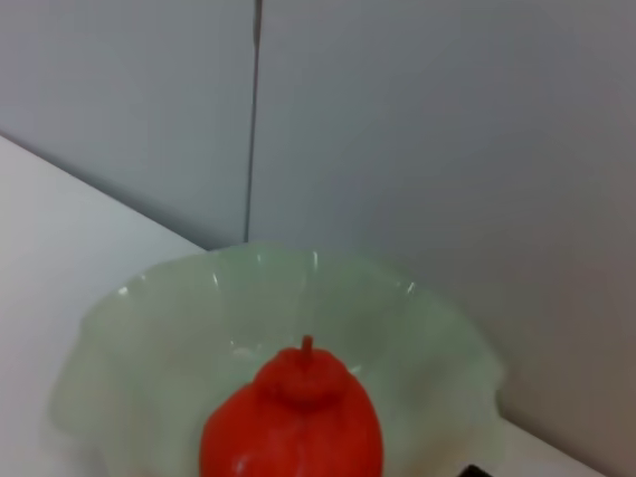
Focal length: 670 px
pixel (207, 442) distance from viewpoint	31.4 centimeters
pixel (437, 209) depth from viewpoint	40.0 centimeters
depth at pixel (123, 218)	57.1 centimeters
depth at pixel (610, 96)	31.7 centimeters
